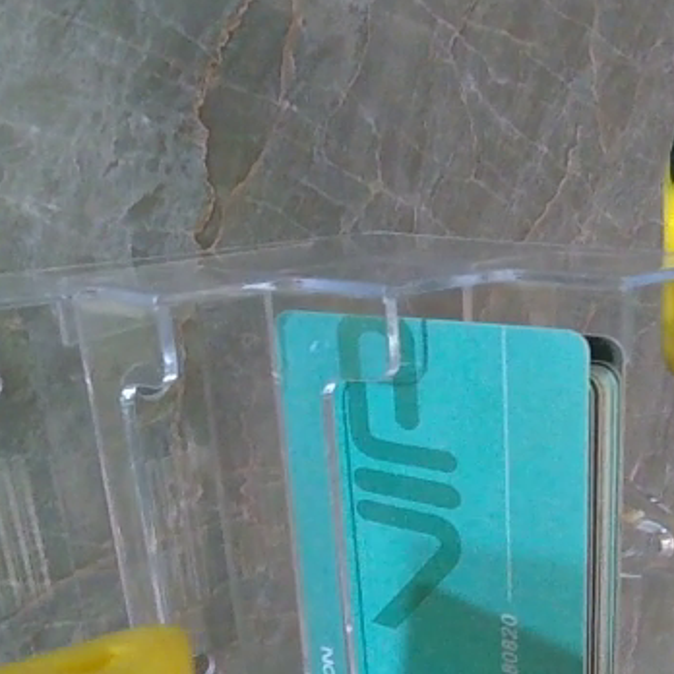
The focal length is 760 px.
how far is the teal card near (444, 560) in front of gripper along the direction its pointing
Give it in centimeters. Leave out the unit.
2.1
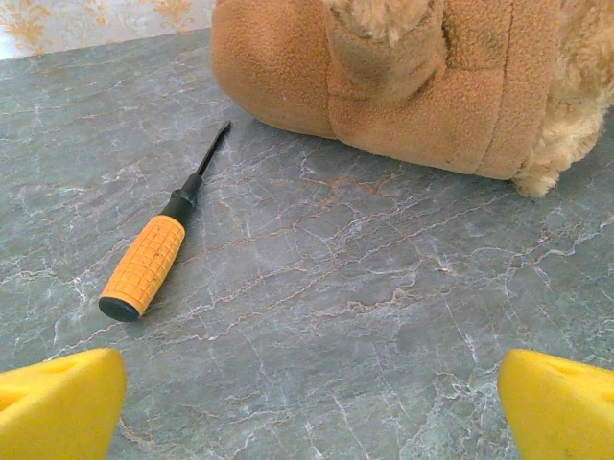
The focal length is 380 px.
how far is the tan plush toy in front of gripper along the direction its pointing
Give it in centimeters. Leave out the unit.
10.9
